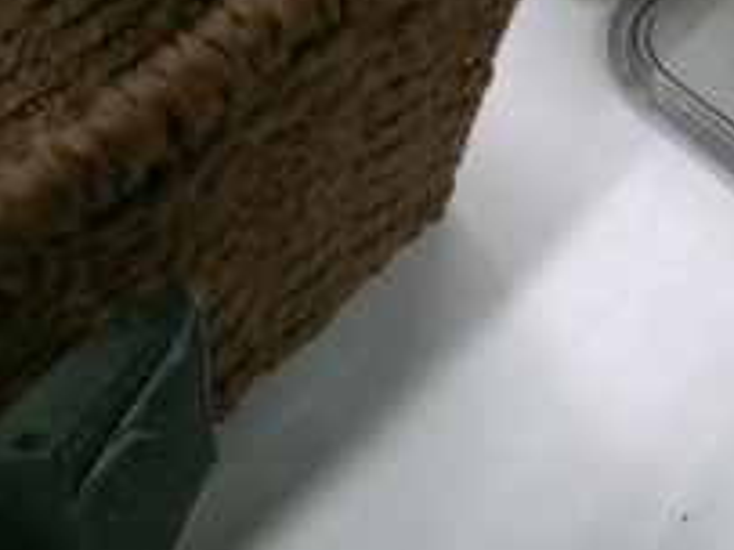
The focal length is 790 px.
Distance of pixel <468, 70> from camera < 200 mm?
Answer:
yes
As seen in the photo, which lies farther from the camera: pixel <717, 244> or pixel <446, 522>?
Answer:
pixel <717, 244>
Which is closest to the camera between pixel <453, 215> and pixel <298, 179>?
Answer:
pixel <298, 179>
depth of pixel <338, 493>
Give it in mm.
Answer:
182 mm
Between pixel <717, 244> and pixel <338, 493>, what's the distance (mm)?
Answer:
128 mm
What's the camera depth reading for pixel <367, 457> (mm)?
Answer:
186 mm
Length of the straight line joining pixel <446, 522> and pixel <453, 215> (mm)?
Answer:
83 mm
